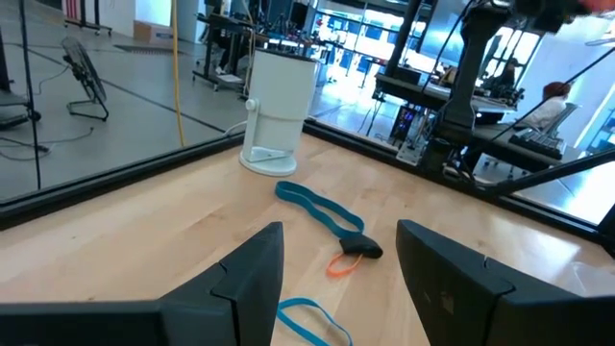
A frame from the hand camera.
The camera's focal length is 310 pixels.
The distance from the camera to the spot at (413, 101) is 133 cm.
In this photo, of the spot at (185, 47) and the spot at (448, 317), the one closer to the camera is the spot at (448, 317).
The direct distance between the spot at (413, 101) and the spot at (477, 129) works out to 28 cm.
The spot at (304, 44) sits 390 cm from the camera.
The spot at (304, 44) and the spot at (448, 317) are 418 cm apart.
